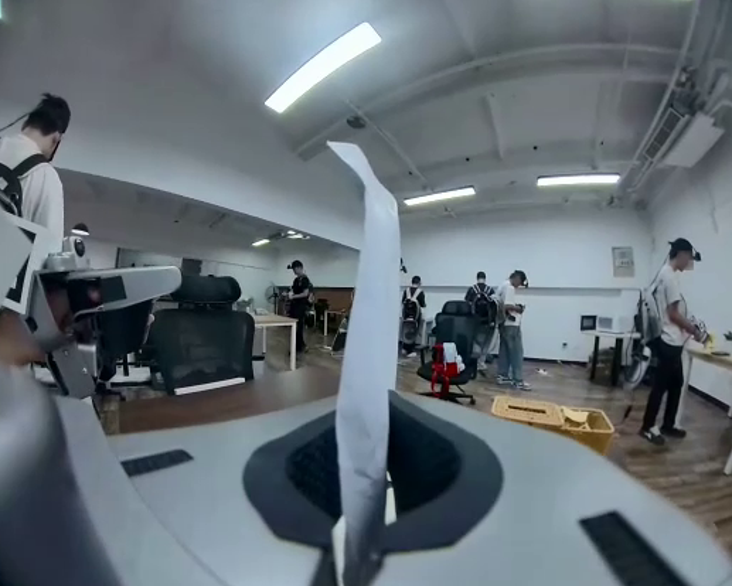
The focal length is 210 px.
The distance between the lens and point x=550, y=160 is 7 feet.
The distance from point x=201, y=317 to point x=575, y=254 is 17 feet.
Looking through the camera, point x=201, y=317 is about 3 feet away.
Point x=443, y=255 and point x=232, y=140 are 14 feet apart.
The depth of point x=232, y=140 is 7 feet.
